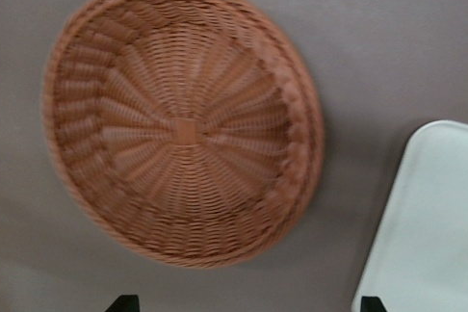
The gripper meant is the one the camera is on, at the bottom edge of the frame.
**Tell me the distance between the camera and the reddish-brown wicker basket near 182,118.
A. 119.9 cm
B. 40.5 cm
C. 69.7 cm
D. 23.6 cm**
B

**Should the end effector go left or right so it's aligned with the reddish-brown wicker basket near 182,118?
A. right
B. left**
B

